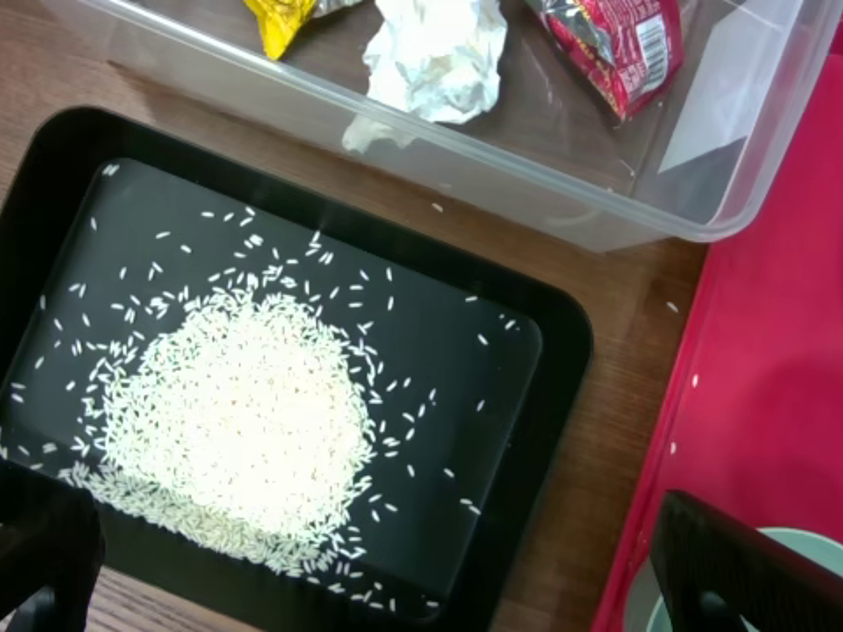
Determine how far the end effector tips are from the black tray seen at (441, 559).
21.0 centimetres
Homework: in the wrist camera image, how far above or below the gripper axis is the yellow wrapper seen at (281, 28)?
up 7.7 centimetres
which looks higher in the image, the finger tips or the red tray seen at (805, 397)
the red tray seen at (805, 397)
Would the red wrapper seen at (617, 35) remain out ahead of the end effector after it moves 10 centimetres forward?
yes
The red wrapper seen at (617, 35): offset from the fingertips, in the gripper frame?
right 10.5 centimetres, up 7.4 centimetres and forward 21.2 centimetres
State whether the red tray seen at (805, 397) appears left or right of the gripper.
right
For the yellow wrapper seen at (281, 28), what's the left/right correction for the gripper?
left 5.0 centimetres
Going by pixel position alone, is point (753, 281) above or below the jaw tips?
above
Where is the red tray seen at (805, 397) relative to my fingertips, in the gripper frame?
right 22.0 centimetres, down 9.4 centimetres and forward 17.5 centimetres
